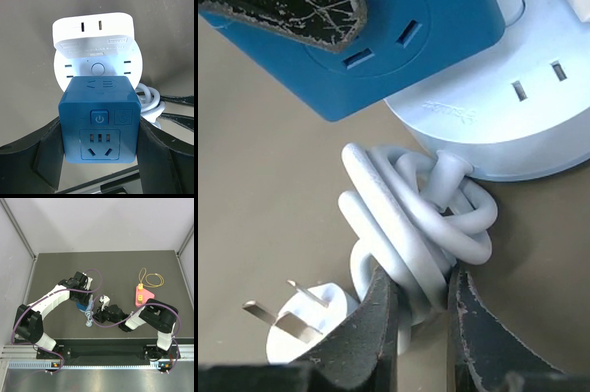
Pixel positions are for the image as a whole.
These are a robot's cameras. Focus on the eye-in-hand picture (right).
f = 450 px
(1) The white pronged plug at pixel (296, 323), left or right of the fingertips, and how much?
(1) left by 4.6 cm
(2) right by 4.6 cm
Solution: 1
